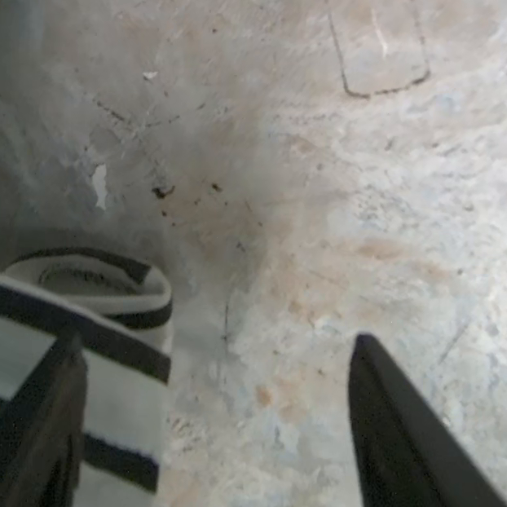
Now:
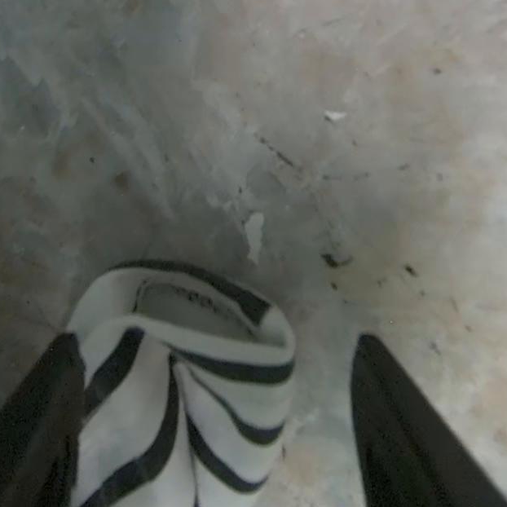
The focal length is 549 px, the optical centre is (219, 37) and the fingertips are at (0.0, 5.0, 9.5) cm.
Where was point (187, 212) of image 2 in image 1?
[44, 176]
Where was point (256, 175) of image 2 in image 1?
[97, 133]
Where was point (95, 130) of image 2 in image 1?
out of view
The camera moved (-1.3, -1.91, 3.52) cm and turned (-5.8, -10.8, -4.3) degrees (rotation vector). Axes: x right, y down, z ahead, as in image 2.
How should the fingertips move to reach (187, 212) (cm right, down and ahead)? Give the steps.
Match in image 1: (44, 176)
Lens distortion: small
Without the rotation = (44, 176) rotated by (5.8, 10.8, 4.3) degrees = (148, 105)
Shift in y = 105 - 212 = -107 px
Pixels from centre = 105 - 37 = 68 px
Depth = (focal length * move down - pixels from centre * move ahead) / shift = (549 * (-1.91) - 68 * 3.52) / (-107) = (-1048.59 - 239.36) / (-107) = -1287.95 / (-107) = 12.0 cm
Right of the camera ~ -0.7 cm
Down from the camera ~ 3.6 cm
From the fingertips = (right, down, depth) - fingertips = (-0.7, 3.6, 12.0) - (0.0, 5.0, 9.5) = (-0.7, -1.4, 2.5) cm
If I closed now, would that point be between the fingertips? no
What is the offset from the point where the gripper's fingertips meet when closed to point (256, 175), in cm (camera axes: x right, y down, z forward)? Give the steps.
Match in image 1: (97, 133)
Lens distortion: small
Without the rotation = (97, 133) rotated by (5.8, 10.8, 4.3) degrees = (199, 70)
Shift in y = 70 - 175 = -105 px
Pixels from centre = 70 - 37 = 33 px
Depth = (focal length * move down - pixels from centre * move ahead) / shift = (549 * (-1.91) - 33 * 3.52) / (-105) = (-1048.59 - 116.16) / (-105) = -1164.75 / (-105) = 11.1 cm
Right of the camera ~ 0.7 cm
Down from the camera ~ 2.6 cm
From the fingertips = (right, down, depth) - fingertips = (0.7, 2.6, 11.1) - (0.0, 5.0, 9.5) = (0.7, -2.4, 1.6) cm
If I closed now, would that point be between the fingertips? no
